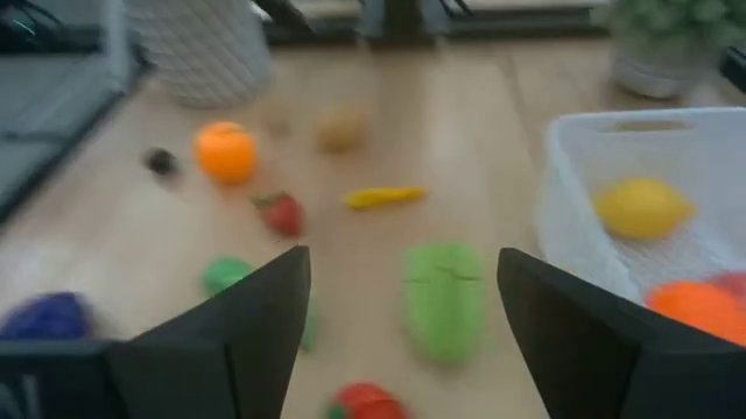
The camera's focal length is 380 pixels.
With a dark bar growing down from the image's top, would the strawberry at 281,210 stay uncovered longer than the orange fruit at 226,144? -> yes
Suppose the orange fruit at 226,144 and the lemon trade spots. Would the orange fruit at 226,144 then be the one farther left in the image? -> no
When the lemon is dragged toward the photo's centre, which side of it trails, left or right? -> right
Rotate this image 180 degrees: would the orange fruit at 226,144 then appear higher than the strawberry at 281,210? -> no
